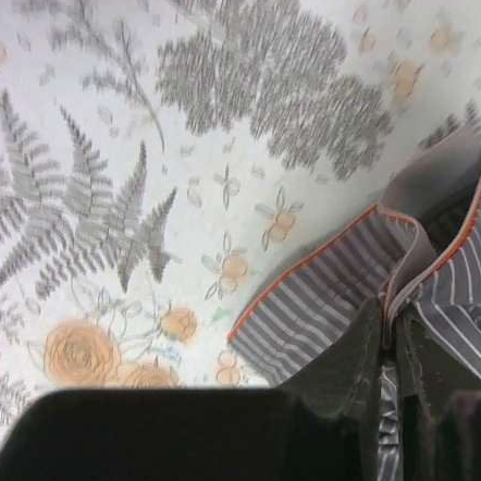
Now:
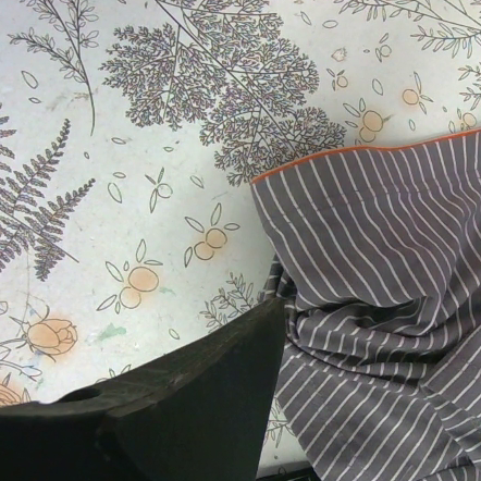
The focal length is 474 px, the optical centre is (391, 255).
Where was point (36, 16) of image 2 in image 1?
[95, 57]
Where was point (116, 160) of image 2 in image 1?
[188, 169]
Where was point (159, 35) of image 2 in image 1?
[194, 46]
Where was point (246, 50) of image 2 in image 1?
[273, 34]
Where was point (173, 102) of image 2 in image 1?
[221, 105]
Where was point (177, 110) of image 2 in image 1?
[226, 111]
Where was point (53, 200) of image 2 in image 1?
[150, 215]
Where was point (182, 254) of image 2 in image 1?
[260, 239]
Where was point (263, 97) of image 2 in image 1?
[298, 77]
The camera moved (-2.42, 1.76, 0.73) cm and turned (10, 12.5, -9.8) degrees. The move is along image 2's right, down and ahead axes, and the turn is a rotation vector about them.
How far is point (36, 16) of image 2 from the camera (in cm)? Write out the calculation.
Same point in image 1: (95, 57)
Lens distortion: too large to triangulate
Estimated depth ≈ 20.7 cm
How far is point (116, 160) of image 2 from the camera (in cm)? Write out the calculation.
Same point in image 1: (188, 169)
Lens distortion: small
With the camera's turn undone = (188, 169) rotated by (-10, -12.5, 9.8) degrees = (71, 201)
Parallax in x = 71 - 116 = -45 px
Pixels from centre = 71 - 391 = -320 px
Depth = (focal length × move right - pixels from centre × move ahead) / parallax = (474 × (-2.42) - (-320) × 0.73) / (-45) = (-1147.08 - (-233.6)) / (-45) = -913.48 / (-45) = 20.3 cm
